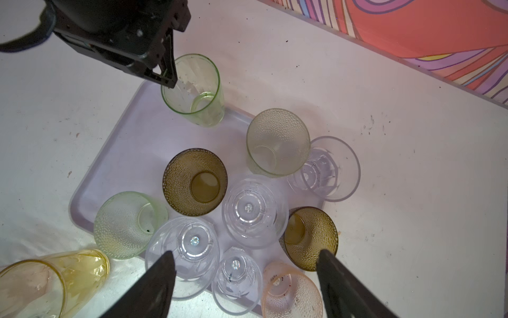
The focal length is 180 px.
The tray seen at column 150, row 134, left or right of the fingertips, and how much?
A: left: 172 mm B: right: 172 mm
A: left: 172 mm
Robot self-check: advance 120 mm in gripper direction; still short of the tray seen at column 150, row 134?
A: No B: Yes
B: Yes
